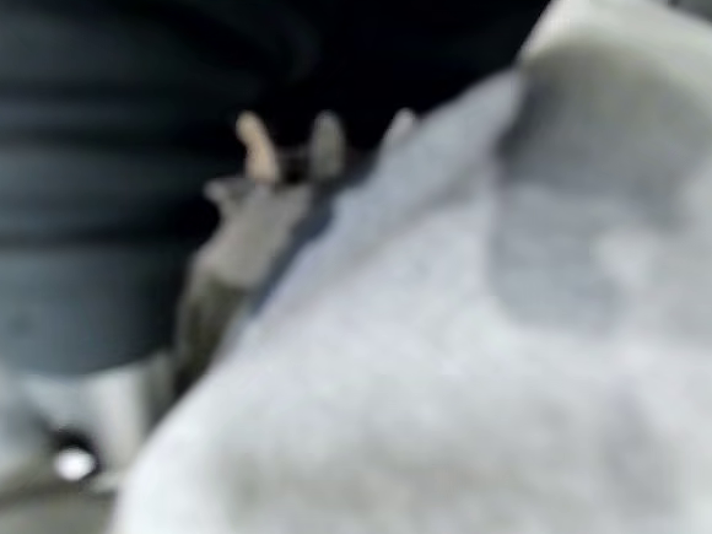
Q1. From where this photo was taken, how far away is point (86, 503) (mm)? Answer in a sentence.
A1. Point (86, 503) sits 147 millimetres from the camera.

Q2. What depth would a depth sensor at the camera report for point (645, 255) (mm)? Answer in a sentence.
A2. The distance from the camera to point (645, 255) comes out to 85 millimetres.

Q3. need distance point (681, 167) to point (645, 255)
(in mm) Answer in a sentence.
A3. In the real scene, point (681, 167) and point (645, 255) are separated by 34 millimetres, point to point.

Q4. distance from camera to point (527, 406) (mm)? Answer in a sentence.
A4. From the viewpoint of this photo, point (527, 406) is 69 millimetres away.

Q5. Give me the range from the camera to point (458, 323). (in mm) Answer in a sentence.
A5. The distance from the camera to point (458, 323) is 77 millimetres.

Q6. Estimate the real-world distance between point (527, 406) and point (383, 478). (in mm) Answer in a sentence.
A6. Measured in 3D, the distance from point (527, 406) to point (383, 478) is 28 millimetres.

